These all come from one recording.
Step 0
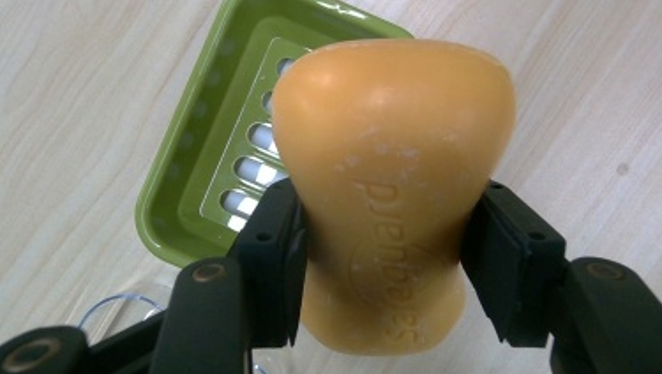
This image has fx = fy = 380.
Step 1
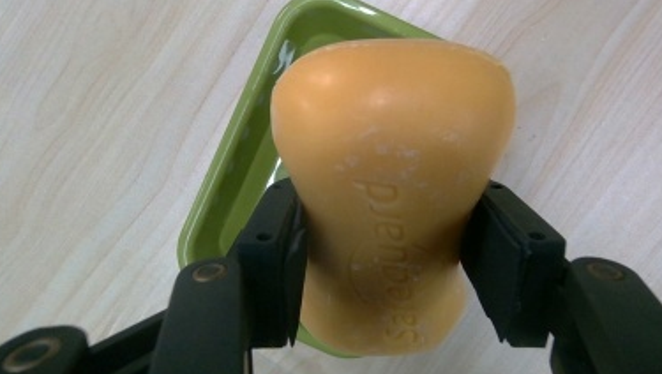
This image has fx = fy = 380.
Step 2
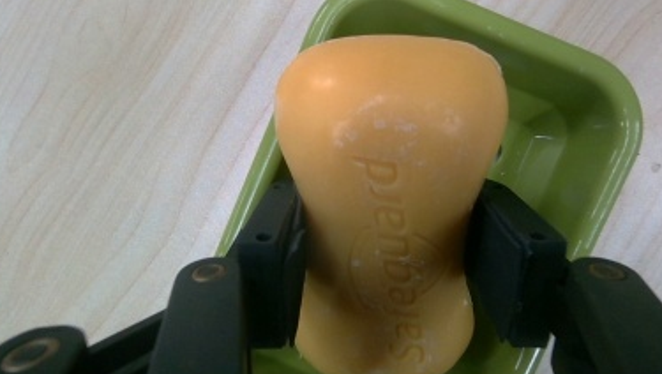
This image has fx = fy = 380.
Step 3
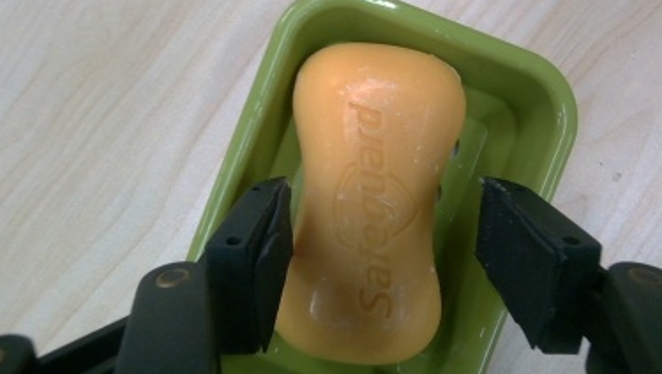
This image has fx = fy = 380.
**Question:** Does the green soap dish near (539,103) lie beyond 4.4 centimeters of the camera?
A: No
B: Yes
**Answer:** B: Yes

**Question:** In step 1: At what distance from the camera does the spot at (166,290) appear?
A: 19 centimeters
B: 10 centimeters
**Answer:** A: 19 centimeters

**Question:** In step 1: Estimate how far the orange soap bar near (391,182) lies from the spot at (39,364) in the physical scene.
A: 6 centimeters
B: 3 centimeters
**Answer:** A: 6 centimeters

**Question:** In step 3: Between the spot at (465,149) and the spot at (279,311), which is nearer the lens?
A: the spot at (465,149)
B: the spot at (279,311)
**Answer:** B: the spot at (279,311)

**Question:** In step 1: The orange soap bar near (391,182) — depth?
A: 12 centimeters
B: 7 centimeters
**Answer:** B: 7 centimeters

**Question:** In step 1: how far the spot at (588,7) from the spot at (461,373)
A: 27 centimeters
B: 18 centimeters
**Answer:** B: 18 centimeters

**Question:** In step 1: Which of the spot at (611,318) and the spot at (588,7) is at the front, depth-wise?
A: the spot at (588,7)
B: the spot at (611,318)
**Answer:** B: the spot at (611,318)

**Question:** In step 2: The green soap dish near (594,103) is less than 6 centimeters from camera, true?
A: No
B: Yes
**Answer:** A: No

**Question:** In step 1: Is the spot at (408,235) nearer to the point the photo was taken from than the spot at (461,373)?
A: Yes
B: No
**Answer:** A: Yes

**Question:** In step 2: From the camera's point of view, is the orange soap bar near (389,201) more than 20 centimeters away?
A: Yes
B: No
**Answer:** B: No

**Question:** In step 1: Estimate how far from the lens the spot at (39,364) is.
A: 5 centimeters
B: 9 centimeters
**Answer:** A: 5 centimeters

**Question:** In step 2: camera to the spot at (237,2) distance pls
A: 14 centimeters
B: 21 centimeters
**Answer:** A: 14 centimeters

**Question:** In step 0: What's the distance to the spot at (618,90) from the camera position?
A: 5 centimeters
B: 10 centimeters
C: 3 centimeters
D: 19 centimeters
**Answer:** D: 19 centimeters

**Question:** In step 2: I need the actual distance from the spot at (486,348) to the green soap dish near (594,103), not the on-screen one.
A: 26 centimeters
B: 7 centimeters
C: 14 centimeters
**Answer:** B: 7 centimeters

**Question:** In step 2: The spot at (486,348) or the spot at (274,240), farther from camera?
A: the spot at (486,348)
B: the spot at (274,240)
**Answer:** A: the spot at (486,348)

